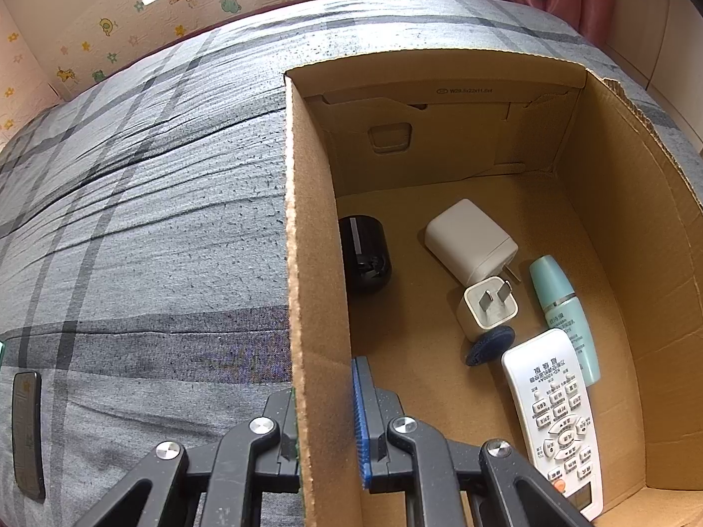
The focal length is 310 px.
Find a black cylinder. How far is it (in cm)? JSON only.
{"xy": [365, 254], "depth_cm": 17.8}
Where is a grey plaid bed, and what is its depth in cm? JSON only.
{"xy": [136, 221], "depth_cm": 28.2}
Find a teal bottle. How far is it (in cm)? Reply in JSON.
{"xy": [567, 317], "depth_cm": 14.3}
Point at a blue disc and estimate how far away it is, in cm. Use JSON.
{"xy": [490, 345], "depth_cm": 15.1}
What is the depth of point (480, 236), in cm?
17.1
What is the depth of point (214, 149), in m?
0.31
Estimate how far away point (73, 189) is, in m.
0.36
